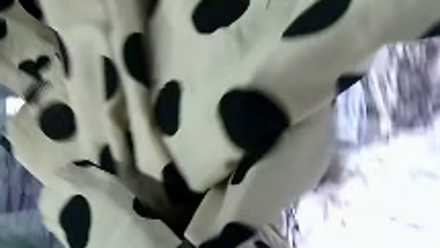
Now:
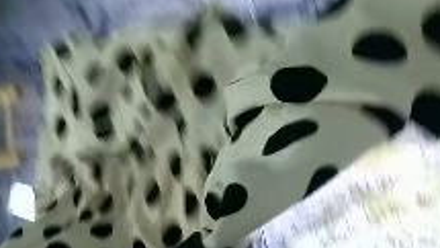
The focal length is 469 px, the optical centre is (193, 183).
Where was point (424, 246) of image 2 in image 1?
out of view
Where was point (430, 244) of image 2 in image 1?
out of view
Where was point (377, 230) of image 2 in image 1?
out of view
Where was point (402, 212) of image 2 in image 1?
out of view
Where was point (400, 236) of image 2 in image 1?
out of view
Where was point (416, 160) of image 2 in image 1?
out of view
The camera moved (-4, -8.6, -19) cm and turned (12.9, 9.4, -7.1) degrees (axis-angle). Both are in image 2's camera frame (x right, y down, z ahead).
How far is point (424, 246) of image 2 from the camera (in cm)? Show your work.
Same point in image 1: out of view, so can't triangulate
Estimated depth ≈ 37.9 cm
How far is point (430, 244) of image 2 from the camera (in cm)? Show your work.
Same point in image 1: out of view, so can't triangulate
Estimated depth ≈ 37.7 cm
